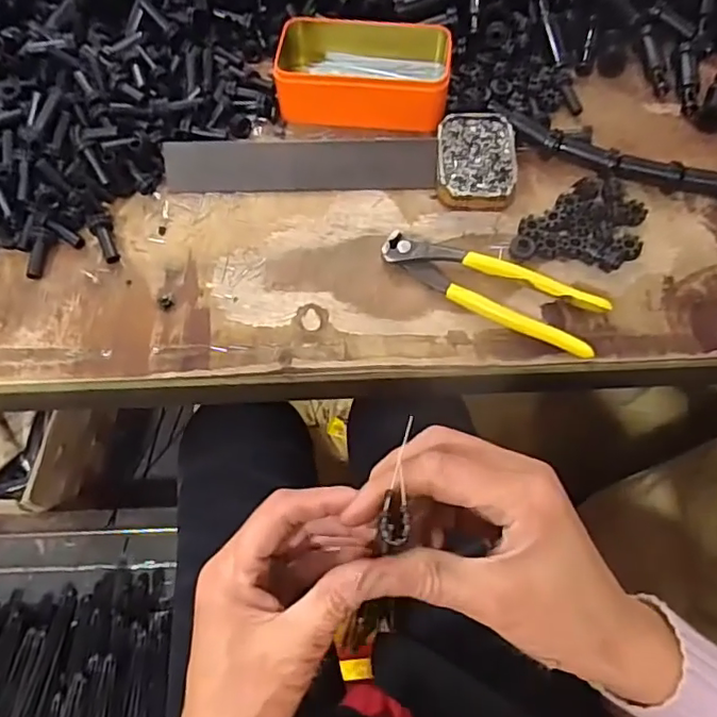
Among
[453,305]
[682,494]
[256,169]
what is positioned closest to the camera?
[453,305]

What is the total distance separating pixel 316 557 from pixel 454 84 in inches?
15.82

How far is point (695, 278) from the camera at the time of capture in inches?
17.28

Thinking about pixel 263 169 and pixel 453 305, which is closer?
pixel 453 305

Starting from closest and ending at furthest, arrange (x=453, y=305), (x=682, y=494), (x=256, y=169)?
(x=453, y=305), (x=256, y=169), (x=682, y=494)

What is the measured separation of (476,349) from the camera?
1.381 ft

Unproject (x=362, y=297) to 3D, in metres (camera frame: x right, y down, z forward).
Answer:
(0.003, -0.045, 0.444)

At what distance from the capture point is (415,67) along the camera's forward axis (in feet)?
1.713

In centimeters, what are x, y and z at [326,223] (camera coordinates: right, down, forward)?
(-2.6, -10.6, 47.2)

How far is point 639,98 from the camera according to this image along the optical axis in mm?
523

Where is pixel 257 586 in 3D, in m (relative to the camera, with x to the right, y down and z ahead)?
(-0.047, 0.106, 0.279)

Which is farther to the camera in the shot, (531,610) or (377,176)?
(377,176)

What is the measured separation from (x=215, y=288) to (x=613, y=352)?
0.290 metres

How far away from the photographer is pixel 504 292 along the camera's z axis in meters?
0.442

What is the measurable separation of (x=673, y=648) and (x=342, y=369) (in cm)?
24.9

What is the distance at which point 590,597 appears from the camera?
0.245 m

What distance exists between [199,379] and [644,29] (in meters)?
0.490

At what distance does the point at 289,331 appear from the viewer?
0.430m

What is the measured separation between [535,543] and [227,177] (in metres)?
0.375

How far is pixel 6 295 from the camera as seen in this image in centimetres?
44.5

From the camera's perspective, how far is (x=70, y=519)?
93.0 centimetres

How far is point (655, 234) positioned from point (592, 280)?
0.068 m

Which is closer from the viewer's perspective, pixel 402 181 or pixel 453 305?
pixel 453 305
